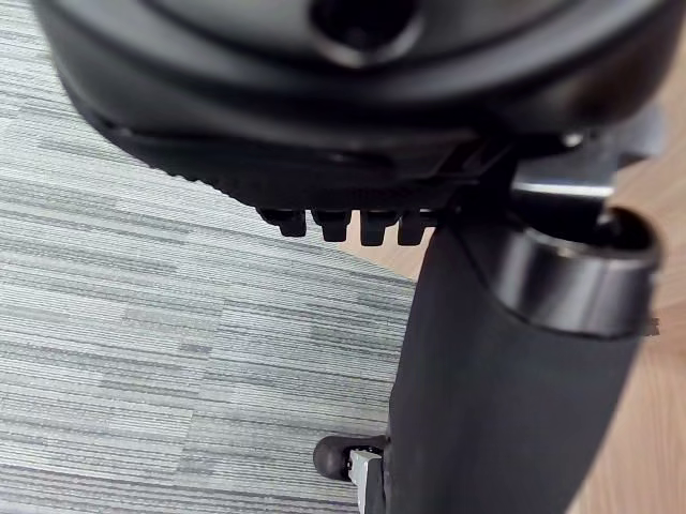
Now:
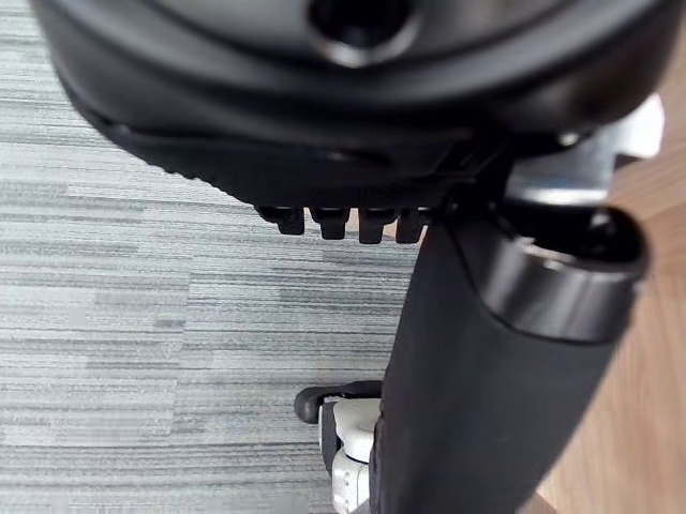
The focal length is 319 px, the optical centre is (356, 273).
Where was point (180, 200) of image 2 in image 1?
[226, 228]
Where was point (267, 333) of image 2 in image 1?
[293, 371]
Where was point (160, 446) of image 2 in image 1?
[162, 485]
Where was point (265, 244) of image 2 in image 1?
[302, 279]
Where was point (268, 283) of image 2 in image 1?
[301, 318]
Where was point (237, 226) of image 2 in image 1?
[277, 259]
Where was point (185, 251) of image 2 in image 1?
[224, 277]
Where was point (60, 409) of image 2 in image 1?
[61, 429]
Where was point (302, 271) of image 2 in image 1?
[336, 310]
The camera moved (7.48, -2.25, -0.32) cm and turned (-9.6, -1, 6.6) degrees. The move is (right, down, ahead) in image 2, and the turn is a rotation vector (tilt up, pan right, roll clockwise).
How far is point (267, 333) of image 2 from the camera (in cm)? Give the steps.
Same point in image 1: (293, 371)
Lens distortion: small
With the camera's turn undone = (293, 371) rotated by (9.6, 1, -6.6) degrees = (309, 321)
Shift in x = 309 - 267 = 42 px
Pixels from centre = 309 - 356 = -47 px
Depth = (focal length * move right - pixels from centre * move ahead) / shift = (319 * 7.48 - (-47) * (-0.32)) / 42 = (2386.12 - 15.04) / 42 = 2371.08 / 42 = 56.5 cm
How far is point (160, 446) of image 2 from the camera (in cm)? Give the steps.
Same point in image 1: (162, 485)
Lens distortion: small
With the camera's turn undone = (162, 485) rotated by (9.6, 1, -6.6) degrees = (207, 431)
Shift in x = 207 - 160 = 47 px
Pixels from centre = 207 - 356 = -149 px
Depth = (focal length * move right - pixels from centre * move ahead) / shift = (319 * 7.48 - (-149) * (-0.32)) / 47 = (2386.12 - 47.68) / 47 = 2338.44 / 47 = 49.8 cm
